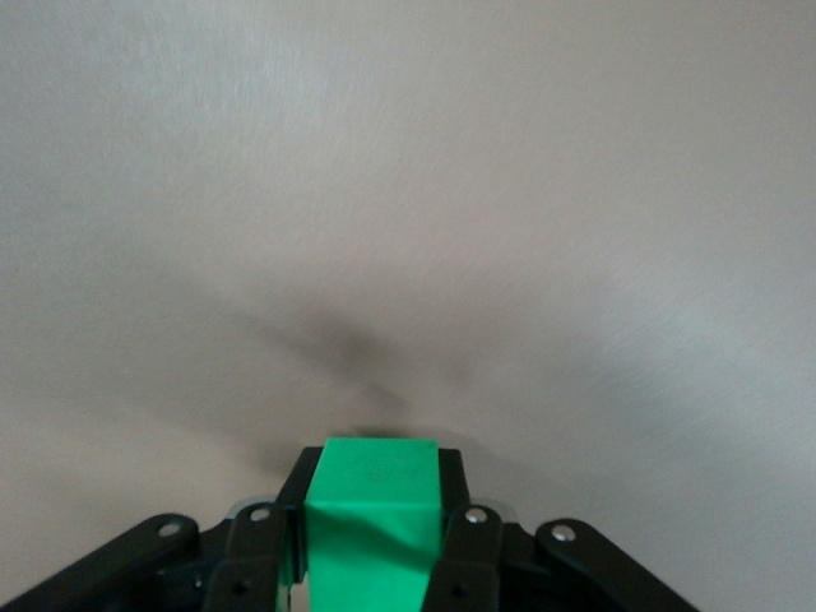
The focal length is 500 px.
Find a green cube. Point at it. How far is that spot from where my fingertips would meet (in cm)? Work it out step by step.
Where the fingertips would meet: at (380, 498), depth ~ 16.4 cm
Green cube: at (375, 491), depth ~ 13.1 cm
Ahead = object depth - fingertip depth = 13.1 - 16.4 = -3.3 cm
Right of the fingertips ~ 0.1 cm
Down from the fingertips ~ -1.4 cm
Straight-line distance = sqrt(ahead**2 + right**2 + down**2) = sqrt((-3.3)**2 + 0.1**2 + (-1.4)**2) = 3.6 cm
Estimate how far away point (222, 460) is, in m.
0.168
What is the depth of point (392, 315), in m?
0.156
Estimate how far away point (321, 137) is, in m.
0.144
